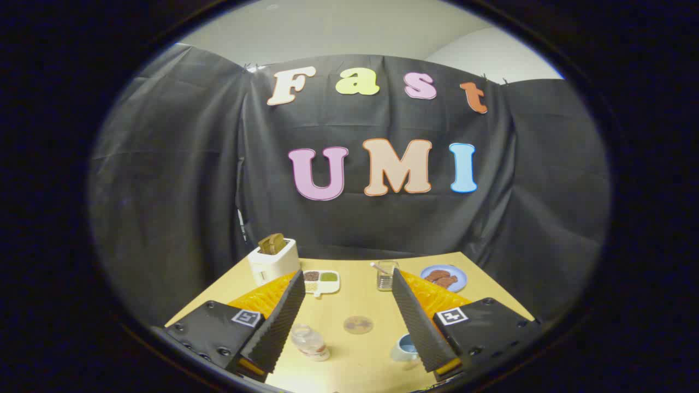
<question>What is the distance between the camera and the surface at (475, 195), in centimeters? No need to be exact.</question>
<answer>85 cm.</answer>
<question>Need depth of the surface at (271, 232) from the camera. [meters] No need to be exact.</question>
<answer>0.90 m.</answer>
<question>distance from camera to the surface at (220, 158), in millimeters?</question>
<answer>729 mm.</answer>
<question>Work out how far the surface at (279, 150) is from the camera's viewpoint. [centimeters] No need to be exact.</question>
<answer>82 cm.</answer>
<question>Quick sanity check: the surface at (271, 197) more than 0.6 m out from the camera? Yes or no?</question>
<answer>Yes.</answer>
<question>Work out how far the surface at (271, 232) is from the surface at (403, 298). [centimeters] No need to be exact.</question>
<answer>93 cm.</answer>
